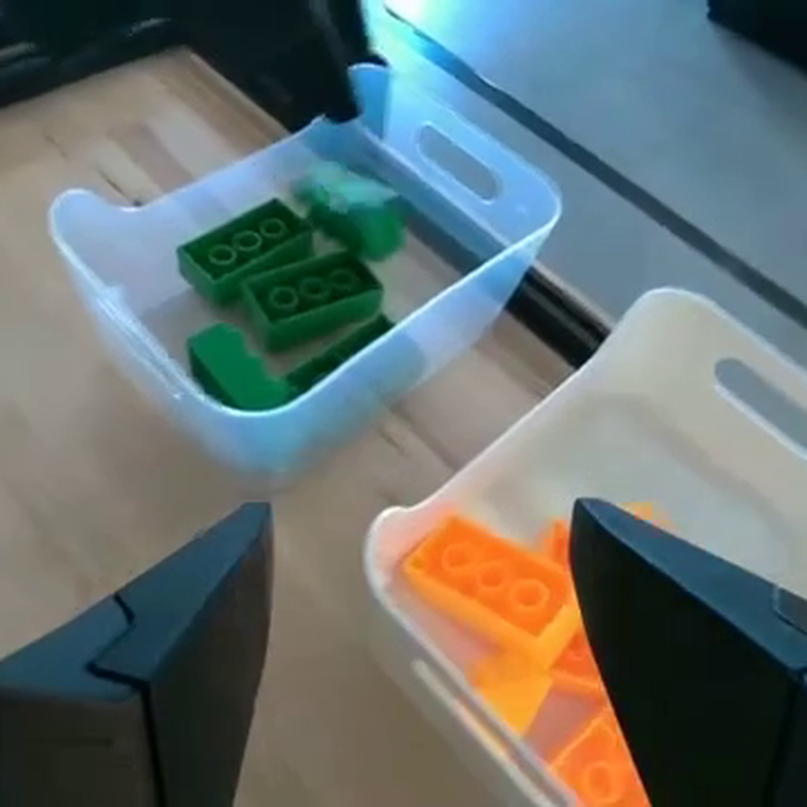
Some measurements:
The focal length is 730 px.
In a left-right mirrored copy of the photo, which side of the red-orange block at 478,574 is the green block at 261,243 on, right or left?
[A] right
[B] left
A
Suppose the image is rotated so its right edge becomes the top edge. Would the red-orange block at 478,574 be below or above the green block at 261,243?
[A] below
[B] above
B
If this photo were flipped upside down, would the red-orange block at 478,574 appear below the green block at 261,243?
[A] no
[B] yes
A
